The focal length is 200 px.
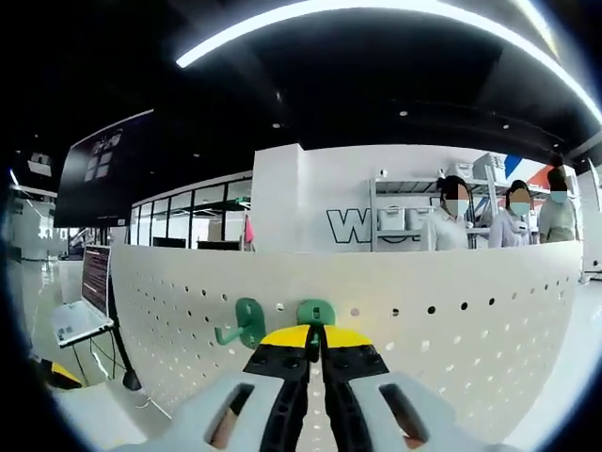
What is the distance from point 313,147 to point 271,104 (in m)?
1.032

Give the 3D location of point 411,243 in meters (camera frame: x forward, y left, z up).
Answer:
(2.176, -1.185, -0.150)

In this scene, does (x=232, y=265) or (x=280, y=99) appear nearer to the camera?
(x=232, y=265)

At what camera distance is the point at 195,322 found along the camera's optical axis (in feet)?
0.506

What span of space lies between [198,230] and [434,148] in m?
4.662

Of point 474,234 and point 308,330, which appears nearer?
point 308,330

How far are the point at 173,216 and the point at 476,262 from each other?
17.528ft

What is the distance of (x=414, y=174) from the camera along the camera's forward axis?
2372 mm

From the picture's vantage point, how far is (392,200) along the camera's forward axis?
244.1 cm

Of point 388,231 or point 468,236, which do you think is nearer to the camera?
point 388,231

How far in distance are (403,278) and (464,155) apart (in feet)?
10.487

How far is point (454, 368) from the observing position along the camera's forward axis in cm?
9.4

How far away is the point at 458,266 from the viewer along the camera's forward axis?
10.2cm

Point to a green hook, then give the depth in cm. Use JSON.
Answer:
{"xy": [316, 312], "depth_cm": 12.3}

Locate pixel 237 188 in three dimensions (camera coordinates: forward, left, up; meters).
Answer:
(3.623, 1.453, 0.817)

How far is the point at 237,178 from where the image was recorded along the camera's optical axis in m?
3.470

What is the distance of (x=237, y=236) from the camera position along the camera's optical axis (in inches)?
140.75

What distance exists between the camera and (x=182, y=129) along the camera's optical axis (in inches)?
86.22
